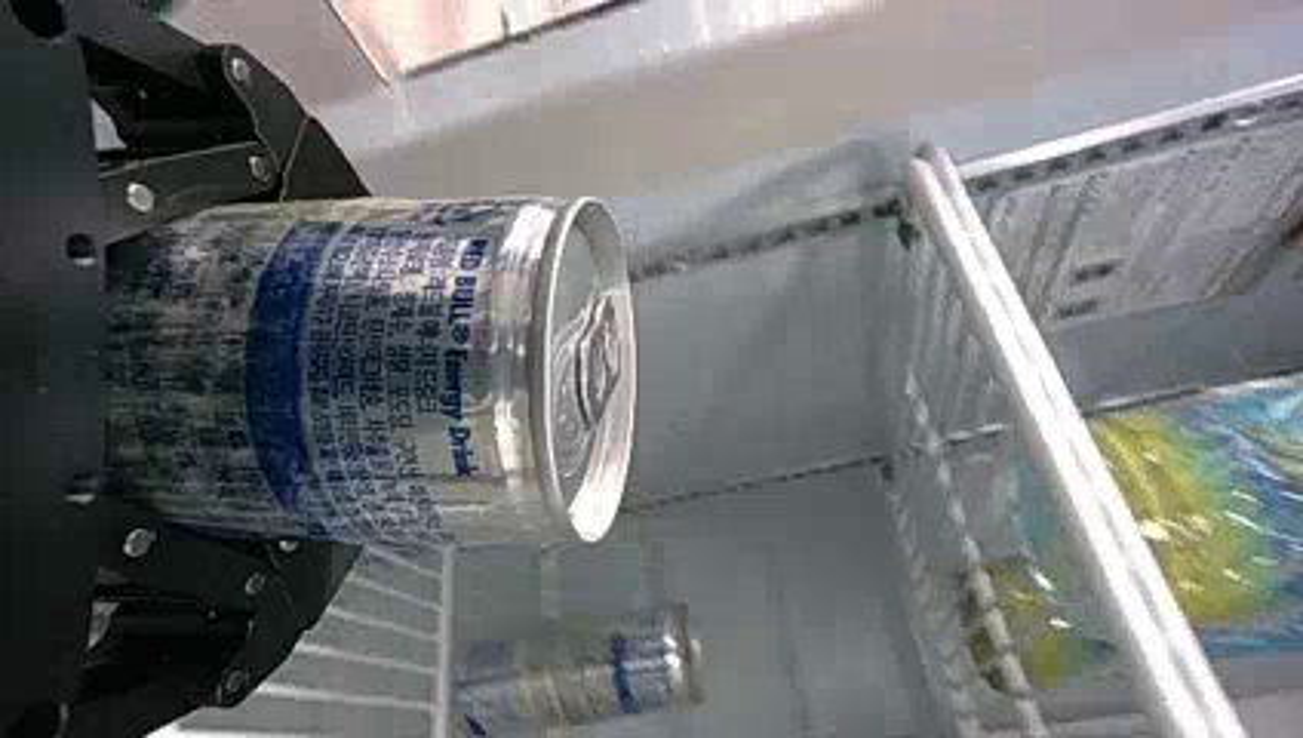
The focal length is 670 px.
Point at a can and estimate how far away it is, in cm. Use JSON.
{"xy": [373, 361], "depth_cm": 9.9}
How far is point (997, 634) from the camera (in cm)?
29.1
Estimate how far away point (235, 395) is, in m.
0.101
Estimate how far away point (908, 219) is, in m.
0.264
